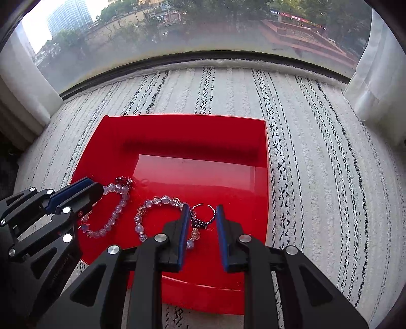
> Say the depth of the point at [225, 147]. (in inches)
7 inches
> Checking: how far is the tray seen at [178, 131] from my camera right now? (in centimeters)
18 centimeters
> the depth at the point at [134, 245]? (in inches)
6 inches
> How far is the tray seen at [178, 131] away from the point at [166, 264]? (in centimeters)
15 centimeters
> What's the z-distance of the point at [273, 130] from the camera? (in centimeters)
20 centimeters
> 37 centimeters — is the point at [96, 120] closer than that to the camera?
Yes
